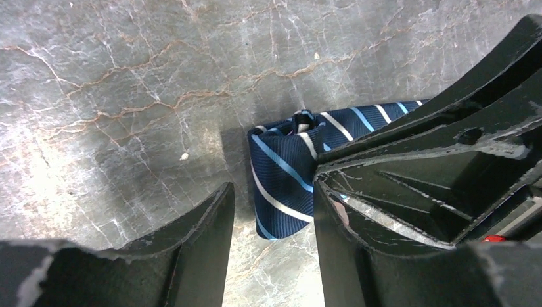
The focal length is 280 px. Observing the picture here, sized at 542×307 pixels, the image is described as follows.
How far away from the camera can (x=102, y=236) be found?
0.14 m

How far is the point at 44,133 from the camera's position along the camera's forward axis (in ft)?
0.40

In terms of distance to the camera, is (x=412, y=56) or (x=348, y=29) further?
(x=412, y=56)

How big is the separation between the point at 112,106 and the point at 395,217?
6.06 inches

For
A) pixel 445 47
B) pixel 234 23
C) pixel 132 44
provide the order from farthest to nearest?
1. pixel 445 47
2. pixel 234 23
3. pixel 132 44

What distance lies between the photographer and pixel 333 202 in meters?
0.11

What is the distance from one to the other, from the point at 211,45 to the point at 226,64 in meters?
0.01

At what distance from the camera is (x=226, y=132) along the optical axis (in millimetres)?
161

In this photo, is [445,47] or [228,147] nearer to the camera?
[228,147]

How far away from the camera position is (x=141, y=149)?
0.14 metres

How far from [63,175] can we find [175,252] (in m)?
0.09

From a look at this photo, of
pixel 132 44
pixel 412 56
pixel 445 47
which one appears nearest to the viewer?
pixel 132 44

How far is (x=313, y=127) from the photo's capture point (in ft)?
0.52

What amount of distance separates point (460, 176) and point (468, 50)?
20.9 centimetres

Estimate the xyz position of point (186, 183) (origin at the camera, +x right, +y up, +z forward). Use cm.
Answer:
(-4.5, -1.6, 15.2)

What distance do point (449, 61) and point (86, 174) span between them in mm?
298

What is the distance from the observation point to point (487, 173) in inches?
5.00

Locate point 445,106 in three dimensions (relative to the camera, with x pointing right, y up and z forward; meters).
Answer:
(0.083, 0.023, 0.133)

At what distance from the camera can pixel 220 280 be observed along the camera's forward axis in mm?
106

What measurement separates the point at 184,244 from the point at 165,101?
0.09m

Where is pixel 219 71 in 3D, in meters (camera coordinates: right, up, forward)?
(-0.028, 0.045, 0.156)

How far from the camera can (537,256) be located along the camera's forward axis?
32 mm

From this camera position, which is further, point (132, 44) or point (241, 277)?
point (241, 277)
